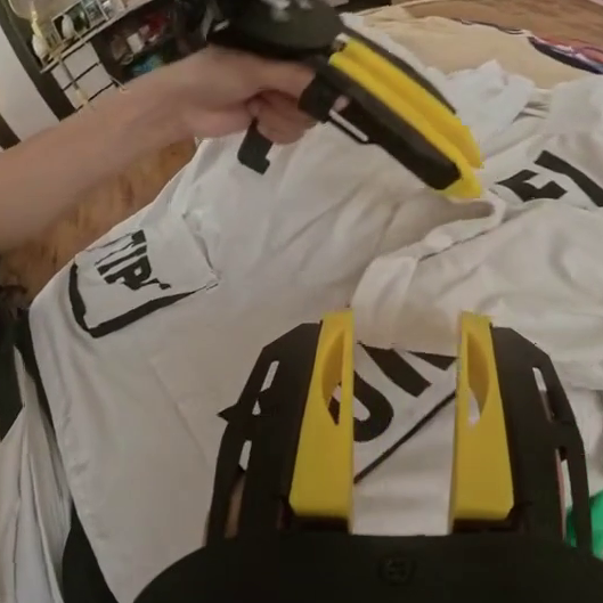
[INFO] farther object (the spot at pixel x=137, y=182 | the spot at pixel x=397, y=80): the spot at pixel x=137, y=182
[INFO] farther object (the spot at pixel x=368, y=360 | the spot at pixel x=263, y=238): the spot at pixel x=263, y=238
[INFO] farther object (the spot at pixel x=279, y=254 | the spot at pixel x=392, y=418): the spot at pixel x=279, y=254
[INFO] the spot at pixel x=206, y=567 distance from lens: 0.046 m
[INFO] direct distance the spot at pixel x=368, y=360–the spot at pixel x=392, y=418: 0.044 m
